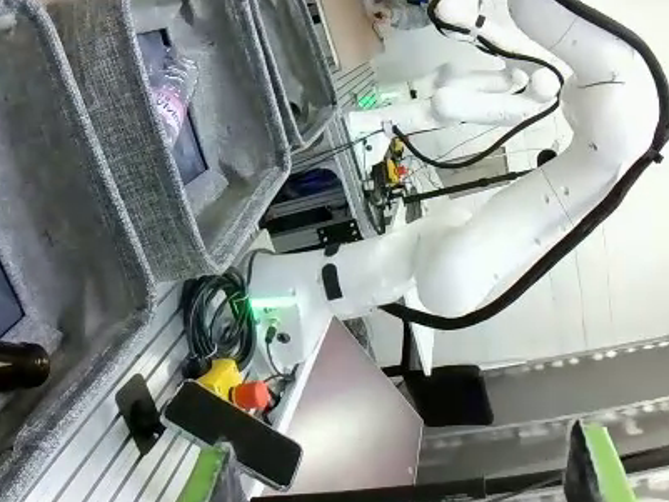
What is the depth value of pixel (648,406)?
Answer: 318.8 cm
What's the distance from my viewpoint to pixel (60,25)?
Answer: 36.0 cm
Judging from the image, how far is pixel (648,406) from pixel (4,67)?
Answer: 368.2 cm
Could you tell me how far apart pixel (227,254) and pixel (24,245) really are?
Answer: 15.4 cm
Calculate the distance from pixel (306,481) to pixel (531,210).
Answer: 52.6 cm
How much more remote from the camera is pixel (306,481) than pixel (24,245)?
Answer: 53.3 cm
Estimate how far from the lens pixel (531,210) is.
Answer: 79.3 cm
